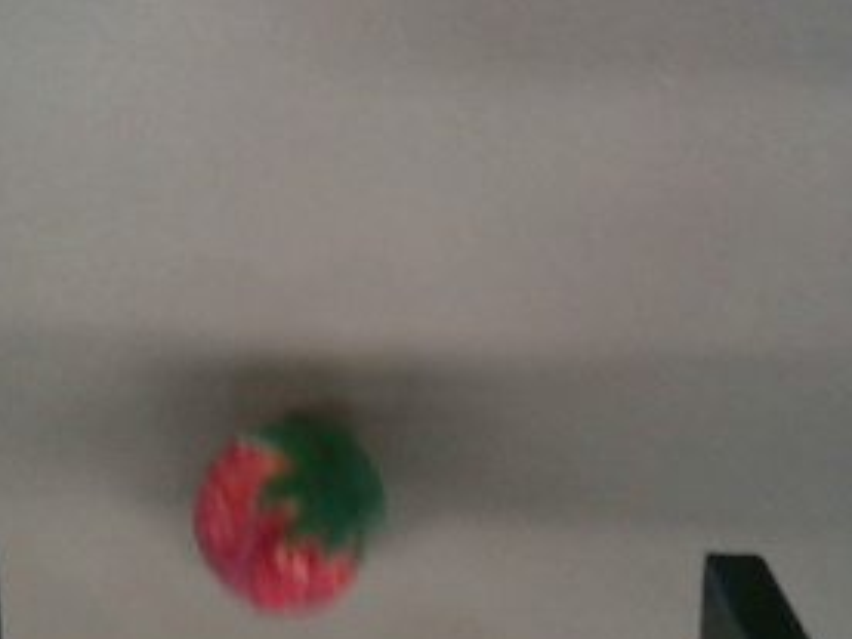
Q: For the strawberry seen at (291, 495), is its width over 1 centimetre? Yes or no?
A: Yes
Q: How far is the strawberry seen at (291, 495) from me, looking through this camera? Report lengths in centimetres.
A: 19.7
